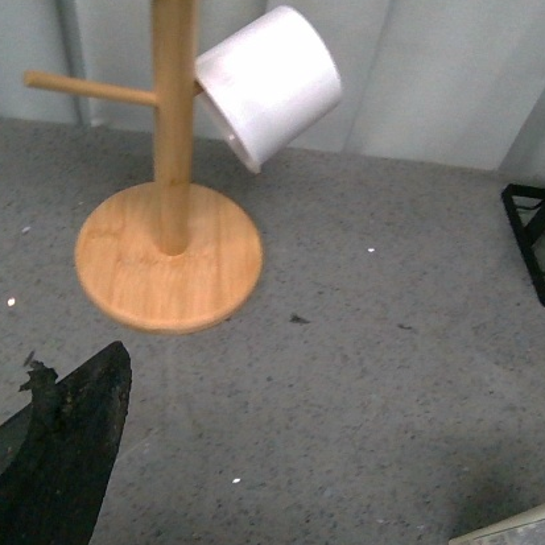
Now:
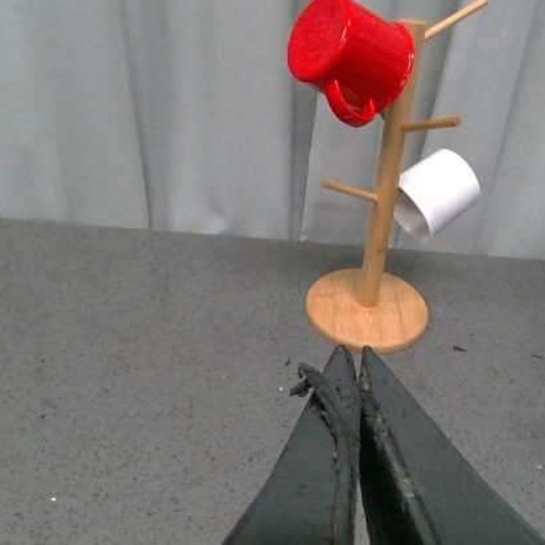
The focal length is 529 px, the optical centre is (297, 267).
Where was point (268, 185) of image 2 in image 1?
[19, 36]
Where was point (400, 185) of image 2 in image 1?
[198, 77]
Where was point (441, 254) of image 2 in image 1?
[300, 151]
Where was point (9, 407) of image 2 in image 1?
out of view
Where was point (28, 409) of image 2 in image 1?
out of view
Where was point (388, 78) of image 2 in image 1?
out of view
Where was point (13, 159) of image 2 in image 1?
out of view
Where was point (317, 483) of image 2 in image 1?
on the gripper
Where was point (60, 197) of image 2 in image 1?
out of view
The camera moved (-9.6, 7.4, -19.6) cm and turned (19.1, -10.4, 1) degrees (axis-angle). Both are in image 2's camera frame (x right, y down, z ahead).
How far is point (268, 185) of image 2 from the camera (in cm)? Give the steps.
Match in image 1: (19, 36)
Lens distortion: small
With the camera's turn undone = (19, 36) rotated by (-19.1, 10.4, -1) degrees = (146, 238)
Shift in x = 146 - 268 = -122 px
Pixels from centre = 146 - 297 = -151 px
Depth = (focal length * move right - pixels from centre * move ahead) / shift = (529 * (-9.6) - (-151) * (-19.6)) / (-122) = (-5078.4 - 2959.6) / (-122) = -8038 / (-122) = 65.9 cm
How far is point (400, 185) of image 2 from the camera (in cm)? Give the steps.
Match in image 1: (198, 77)
Lens distortion: small
With the camera's turn undone = (198, 77) rotated by (-19.1, 10.4, -1) degrees = (297, 264)
Shift in x = 297 - 400 = -103 px
Pixels from centre = 297 - 297 = 0 px
Depth = (focal length * move right - pixels from centre * move ahead) / shift = (529 * (-9.6) - 0 * (-19.6)) / (-103) = (-5078.4 - 0) / (-103) = -5078.4 / (-103) = 49.3 cm
